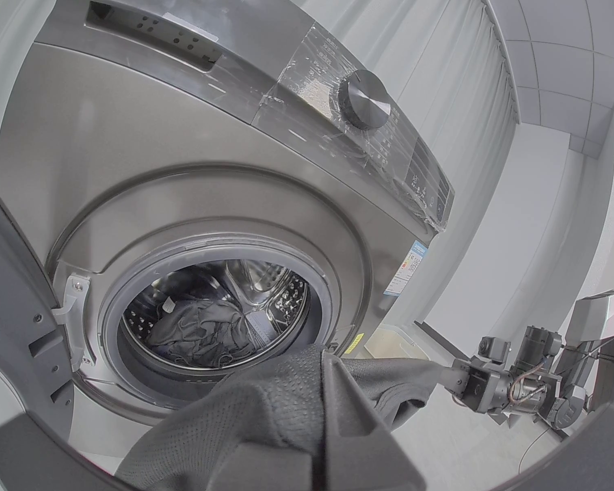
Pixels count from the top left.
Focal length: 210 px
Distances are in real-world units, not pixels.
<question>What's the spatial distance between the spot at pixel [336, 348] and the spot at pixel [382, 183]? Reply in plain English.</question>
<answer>Somewhere around 0.313 m.</answer>
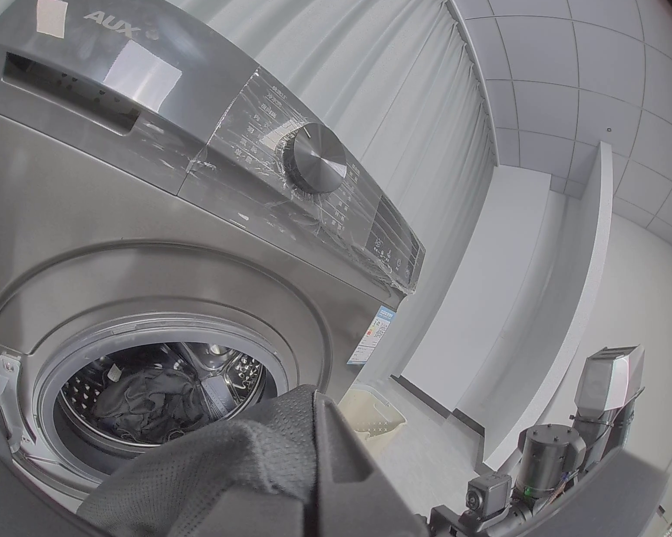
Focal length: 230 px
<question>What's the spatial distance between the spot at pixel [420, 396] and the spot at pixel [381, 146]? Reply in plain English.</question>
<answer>Somewhere around 2.338 m.</answer>
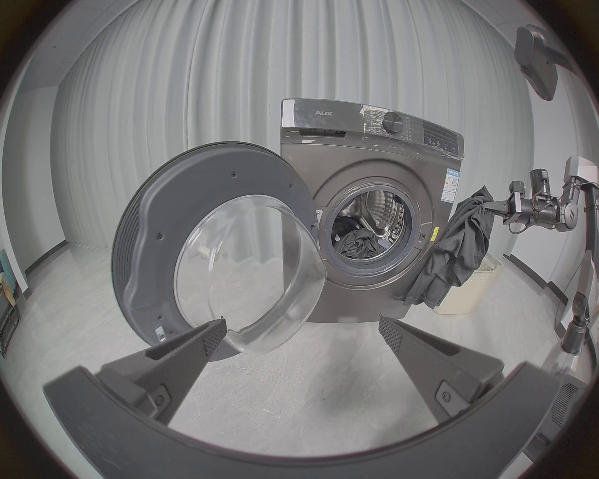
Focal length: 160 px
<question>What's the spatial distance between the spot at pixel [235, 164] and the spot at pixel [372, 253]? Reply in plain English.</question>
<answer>Somewhere around 0.605 m.</answer>
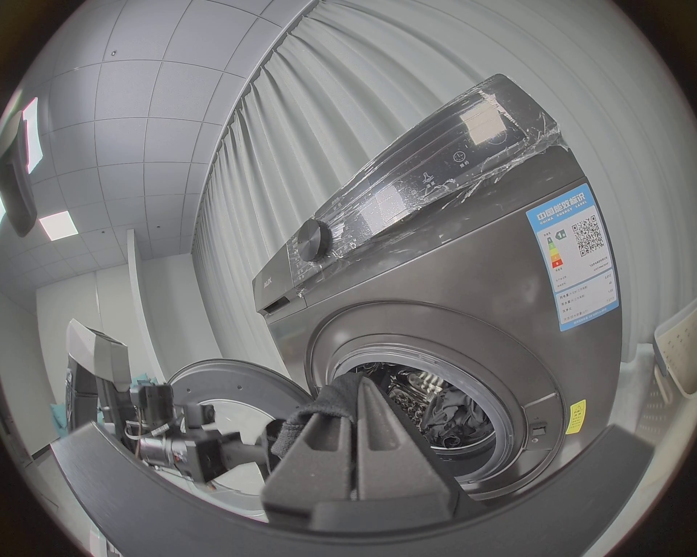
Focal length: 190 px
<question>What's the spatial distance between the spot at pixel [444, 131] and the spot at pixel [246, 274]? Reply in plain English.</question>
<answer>Somewhere around 1.796 m.</answer>
